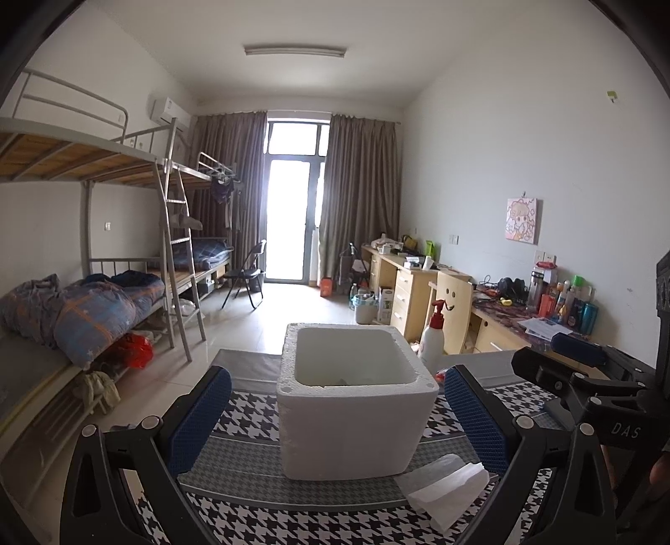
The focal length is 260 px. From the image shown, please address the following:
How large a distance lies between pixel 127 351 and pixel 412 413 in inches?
72.94

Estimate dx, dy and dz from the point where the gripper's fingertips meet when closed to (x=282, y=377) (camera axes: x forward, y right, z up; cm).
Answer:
(12.6, -5.7, -5.5)

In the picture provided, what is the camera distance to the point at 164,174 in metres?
1.460

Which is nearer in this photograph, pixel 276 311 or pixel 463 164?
pixel 463 164

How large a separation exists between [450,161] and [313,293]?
99.13 inches

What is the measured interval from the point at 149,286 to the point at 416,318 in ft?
6.797

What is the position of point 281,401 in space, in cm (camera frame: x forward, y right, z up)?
(23.2, -5.4, -10.7)

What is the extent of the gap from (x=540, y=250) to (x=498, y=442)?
1705 millimetres

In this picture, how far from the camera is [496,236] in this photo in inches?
65.17

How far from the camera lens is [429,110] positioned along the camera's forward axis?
254.5 cm

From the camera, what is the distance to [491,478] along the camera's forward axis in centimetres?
26.0

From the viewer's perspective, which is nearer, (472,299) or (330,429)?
(330,429)

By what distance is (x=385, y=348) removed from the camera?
39.3cm

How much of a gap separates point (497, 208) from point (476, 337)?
111.1 cm

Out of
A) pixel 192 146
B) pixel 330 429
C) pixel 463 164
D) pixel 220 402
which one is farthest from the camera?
pixel 192 146

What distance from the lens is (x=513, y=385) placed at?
50.1 cm

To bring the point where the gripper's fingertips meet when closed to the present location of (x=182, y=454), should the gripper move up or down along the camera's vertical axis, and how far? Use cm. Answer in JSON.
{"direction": "down", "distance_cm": 1.8}

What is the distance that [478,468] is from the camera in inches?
10.02

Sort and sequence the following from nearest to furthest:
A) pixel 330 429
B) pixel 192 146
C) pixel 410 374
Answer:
pixel 330 429 < pixel 410 374 < pixel 192 146

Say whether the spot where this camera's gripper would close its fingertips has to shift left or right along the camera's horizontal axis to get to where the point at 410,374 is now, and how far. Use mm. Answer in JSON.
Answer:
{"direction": "right", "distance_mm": 92}

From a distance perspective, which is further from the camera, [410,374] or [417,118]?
[417,118]

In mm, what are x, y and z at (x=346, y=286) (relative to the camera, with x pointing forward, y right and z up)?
(3601, 139, 77)

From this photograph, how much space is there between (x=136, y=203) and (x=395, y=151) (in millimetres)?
3750

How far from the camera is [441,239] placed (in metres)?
2.542

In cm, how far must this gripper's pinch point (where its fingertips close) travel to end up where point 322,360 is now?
27.6

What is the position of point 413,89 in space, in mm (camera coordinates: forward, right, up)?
(2716, 1082, 2872)

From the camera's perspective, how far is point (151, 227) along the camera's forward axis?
2683 mm
